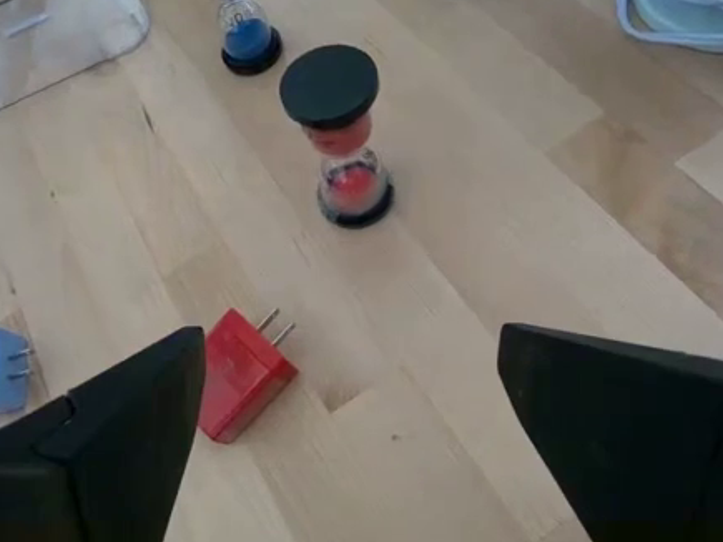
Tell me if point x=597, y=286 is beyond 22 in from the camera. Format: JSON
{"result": false}
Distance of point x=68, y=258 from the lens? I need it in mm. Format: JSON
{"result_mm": 350}
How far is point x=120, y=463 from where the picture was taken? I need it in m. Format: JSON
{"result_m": 0.068}
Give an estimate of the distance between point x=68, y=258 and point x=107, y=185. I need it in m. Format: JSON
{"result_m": 0.059}
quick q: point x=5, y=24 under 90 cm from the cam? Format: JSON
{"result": true}
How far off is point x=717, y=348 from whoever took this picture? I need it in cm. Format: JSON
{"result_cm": 27.7}
